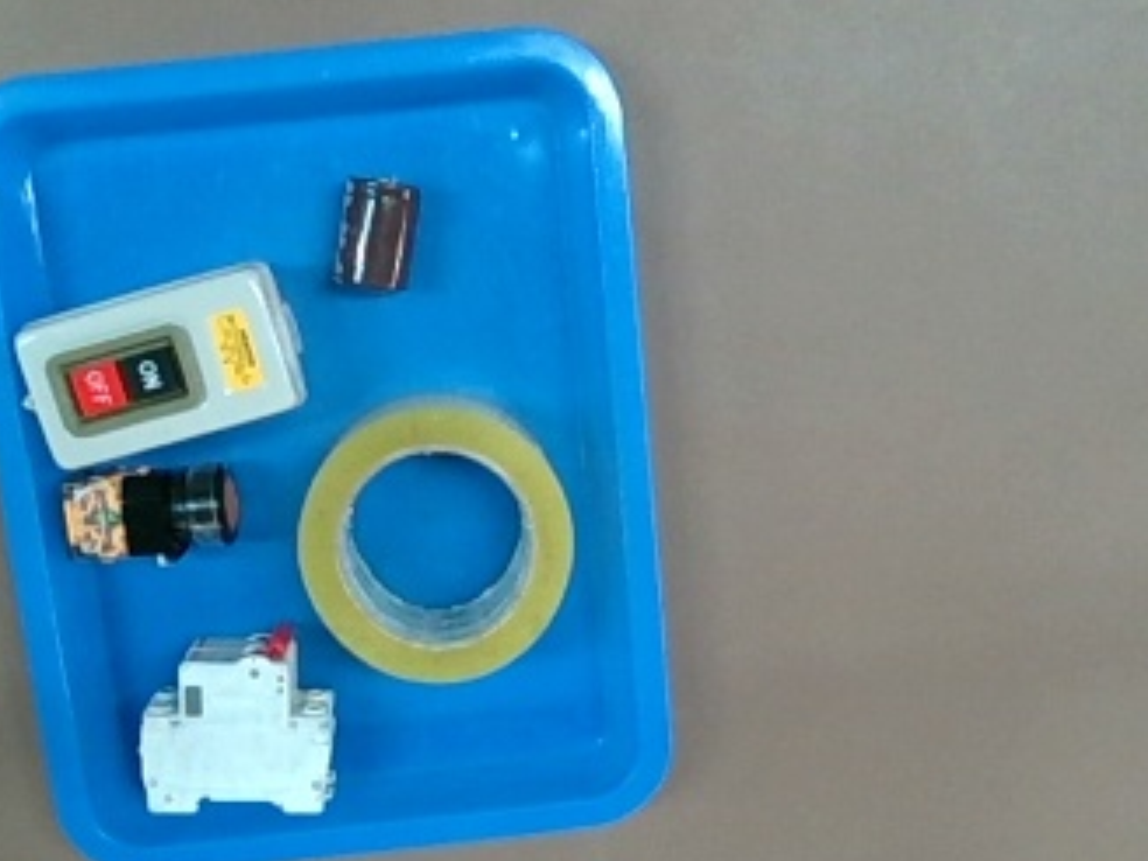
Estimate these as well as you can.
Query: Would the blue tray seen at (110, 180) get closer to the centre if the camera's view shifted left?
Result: yes
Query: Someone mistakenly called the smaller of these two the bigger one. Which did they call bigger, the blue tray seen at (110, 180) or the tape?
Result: the tape
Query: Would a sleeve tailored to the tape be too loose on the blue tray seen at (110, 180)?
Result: no
